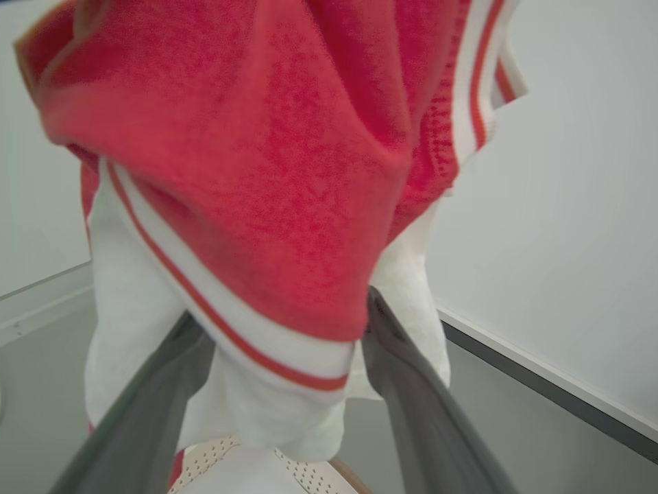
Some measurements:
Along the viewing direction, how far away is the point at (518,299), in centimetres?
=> about 66 cm
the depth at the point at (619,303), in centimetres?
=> about 55 cm
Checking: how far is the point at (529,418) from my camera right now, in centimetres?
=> about 60 cm
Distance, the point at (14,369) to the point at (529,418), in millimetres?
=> about 873 mm
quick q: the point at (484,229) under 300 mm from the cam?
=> no
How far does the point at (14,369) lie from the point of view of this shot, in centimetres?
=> about 45 cm
